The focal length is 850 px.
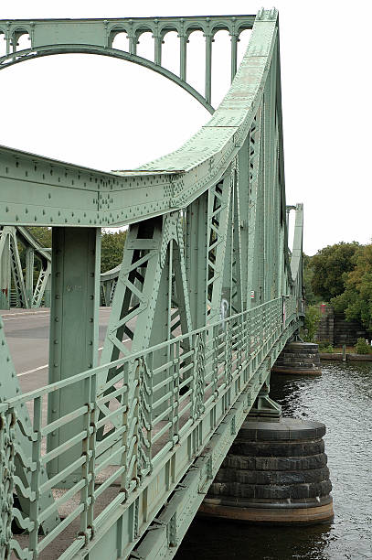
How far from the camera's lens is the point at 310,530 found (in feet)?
57.6

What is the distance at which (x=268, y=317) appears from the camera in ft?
59.7

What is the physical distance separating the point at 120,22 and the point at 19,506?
46.4 feet

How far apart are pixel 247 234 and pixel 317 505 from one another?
261 inches

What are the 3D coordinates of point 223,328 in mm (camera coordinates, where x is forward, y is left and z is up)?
(12789, -562, -733)

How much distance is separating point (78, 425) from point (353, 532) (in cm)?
1389

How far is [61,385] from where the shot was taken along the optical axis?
3445 mm

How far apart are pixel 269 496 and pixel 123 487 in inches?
537

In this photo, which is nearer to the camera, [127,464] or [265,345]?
[127,464]

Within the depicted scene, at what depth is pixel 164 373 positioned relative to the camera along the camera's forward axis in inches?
305

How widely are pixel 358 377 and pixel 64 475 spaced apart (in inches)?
1847

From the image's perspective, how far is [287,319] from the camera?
115 feet

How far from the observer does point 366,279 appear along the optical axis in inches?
3063

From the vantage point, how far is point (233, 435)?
34.7ft

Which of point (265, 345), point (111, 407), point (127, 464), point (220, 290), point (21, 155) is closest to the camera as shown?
point (21, 155)

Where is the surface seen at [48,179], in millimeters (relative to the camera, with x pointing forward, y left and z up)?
(4164, 669, 489)

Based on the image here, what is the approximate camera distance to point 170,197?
6852 mm

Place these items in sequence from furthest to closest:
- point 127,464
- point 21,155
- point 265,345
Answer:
1. point 265,345
2. point 127,464
3. point 21,155

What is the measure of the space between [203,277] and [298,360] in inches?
1643

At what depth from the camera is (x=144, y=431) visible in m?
7.09

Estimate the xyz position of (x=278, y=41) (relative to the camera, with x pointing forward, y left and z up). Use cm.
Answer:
(2264, -245, 632)

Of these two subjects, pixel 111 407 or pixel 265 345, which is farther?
pixel 265 345

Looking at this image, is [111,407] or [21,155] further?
[111,407]
